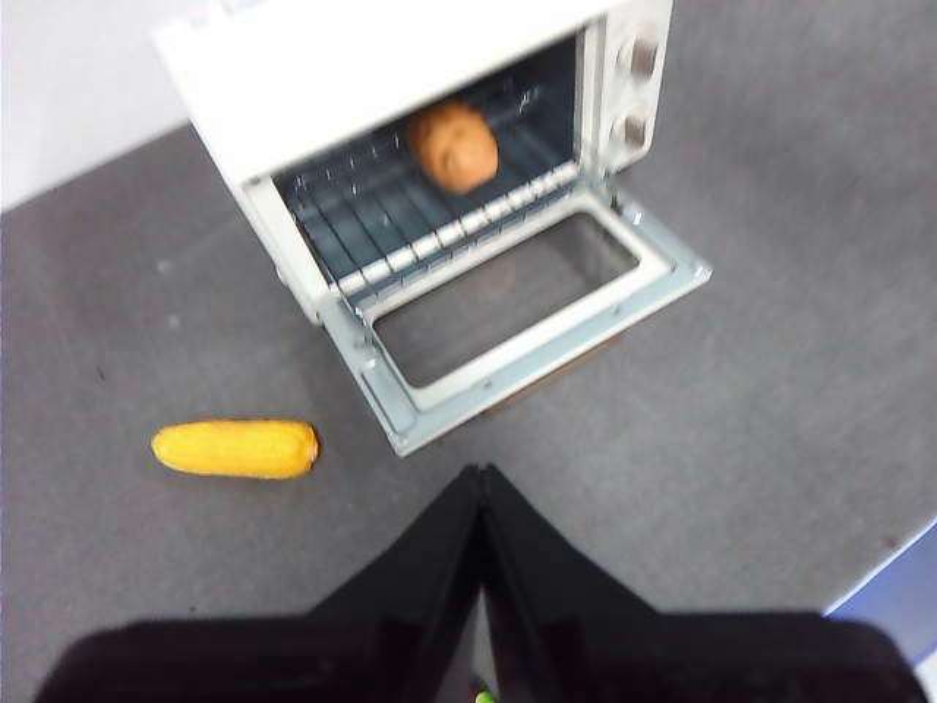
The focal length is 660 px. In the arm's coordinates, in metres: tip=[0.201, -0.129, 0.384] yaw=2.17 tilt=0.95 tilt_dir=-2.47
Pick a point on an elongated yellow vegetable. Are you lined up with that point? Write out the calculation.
Elongated yellow vegetable: at (220, 447)
Where the gripper would land, going straight down: below the image
Error right in the image: about -0.238 m
Error up in the image: about 0.185 m
Image right, in the arm's axes = (cos(yaw), sin(yaw)) = (cos(2.17), sin(2.17)) = (-0.564, 0.826)
Image up, in the arm's axes = (-sin(yaw), cos(yaw)) = (-0.826, -0.564)
Move = error right * image right + error up * image up = -0.238 * (-0.564, 0.826) + 0.185 * (-0.826, -0.564) = (-0.019, -0.301) m
Target = tip + move = (0.201, -0.129) + (-0.019, -0.301) = (0.182, -0.430) m
Length of the move = sqrt((-0.019)^2 + (-0.301)^2) = 0.302 m
Lined up (within 0.02 m)? 0.302 >= 0.02, so no
